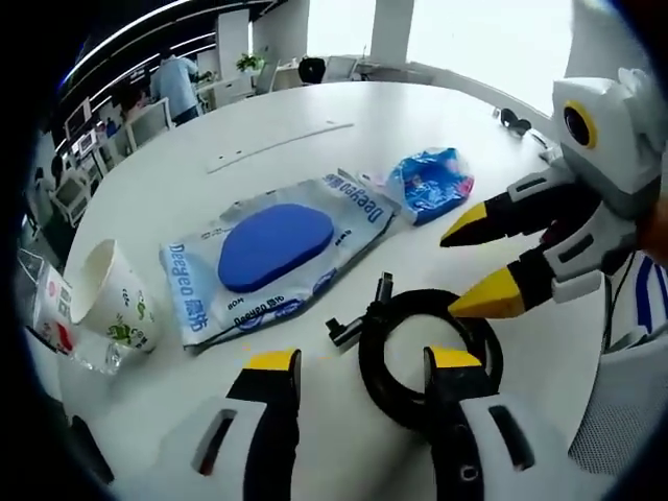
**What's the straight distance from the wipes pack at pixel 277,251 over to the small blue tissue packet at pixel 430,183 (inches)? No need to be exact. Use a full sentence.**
The straight-line distance between the wipes pack at pixel 277,251 and the small blue tissue packet at pixel 430,183 is 8in.

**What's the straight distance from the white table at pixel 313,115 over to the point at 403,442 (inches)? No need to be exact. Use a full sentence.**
The straight-line distance between the white table at pixel 313,115 and the point at 403,442 is 22in.

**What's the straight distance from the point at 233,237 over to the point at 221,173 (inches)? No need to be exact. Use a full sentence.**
The straight-line distance between the point at 233,237 and the point at 221,173 is 7in.

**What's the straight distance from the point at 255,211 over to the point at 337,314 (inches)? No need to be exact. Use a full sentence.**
The straight-line distance between the point at 255,211 and the point at 337,314 is 5in.

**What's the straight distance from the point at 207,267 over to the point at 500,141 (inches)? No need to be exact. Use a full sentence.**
The straight-line distance between the point at 207,267 and the point at 500,141 is 29in.

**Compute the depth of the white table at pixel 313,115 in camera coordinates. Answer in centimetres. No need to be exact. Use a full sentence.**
Measured from the camera, the white table at pixel 313,115 is 43cm away.

